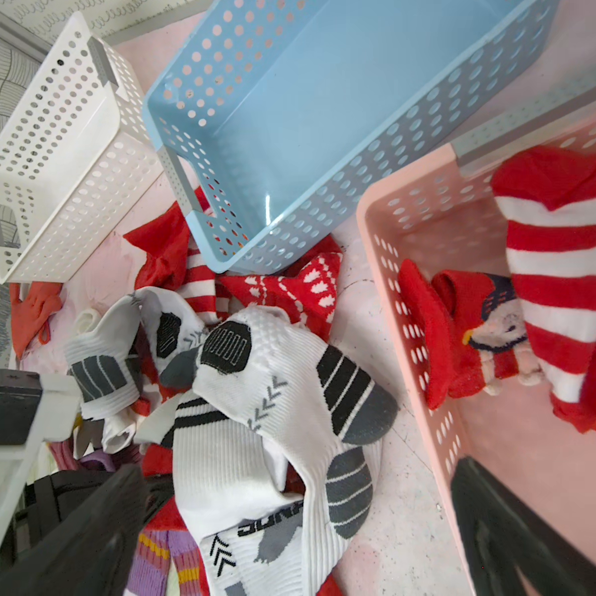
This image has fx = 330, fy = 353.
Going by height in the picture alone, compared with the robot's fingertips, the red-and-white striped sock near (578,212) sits higher.
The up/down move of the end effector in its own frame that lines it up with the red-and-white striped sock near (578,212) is 0.045 m up.
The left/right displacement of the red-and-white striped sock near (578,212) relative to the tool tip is 0.145 m to the right.
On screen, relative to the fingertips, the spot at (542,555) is lower.
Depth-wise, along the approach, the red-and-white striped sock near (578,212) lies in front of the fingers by 0.109 m.
